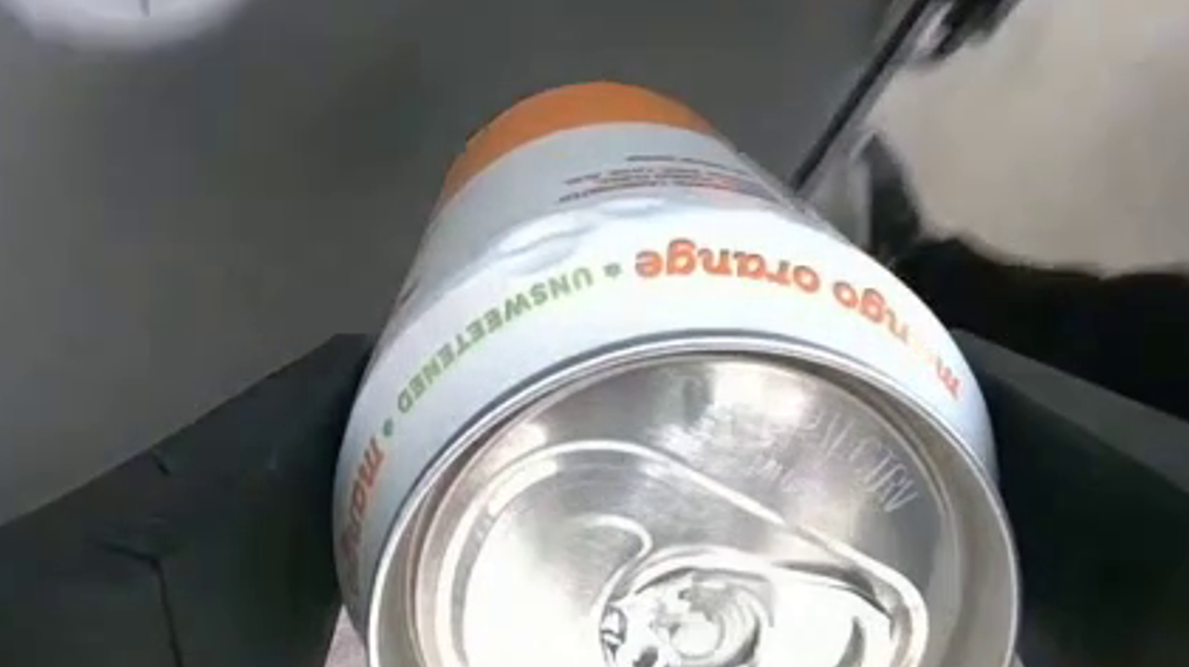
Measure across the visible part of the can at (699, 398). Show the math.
Real size: about 5.5 cm
Opposite edges: (356, 400), (977, 397)
Size in pixels = sqrt((977 - 356)^2 + (400 - 397)^2) = 621 px
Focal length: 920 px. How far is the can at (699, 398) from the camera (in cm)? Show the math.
Depth = focal length * real size / size in pixels = 920 * 5.5 / 621 = 8.1 cm
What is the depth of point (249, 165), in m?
0.28
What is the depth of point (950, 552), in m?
0.08
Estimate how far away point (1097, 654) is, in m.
0.07
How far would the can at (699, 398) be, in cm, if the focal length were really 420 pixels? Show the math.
Depth = focal length * real size / size in pixels = 420 * 5.5 / 621 = 3.7 cm
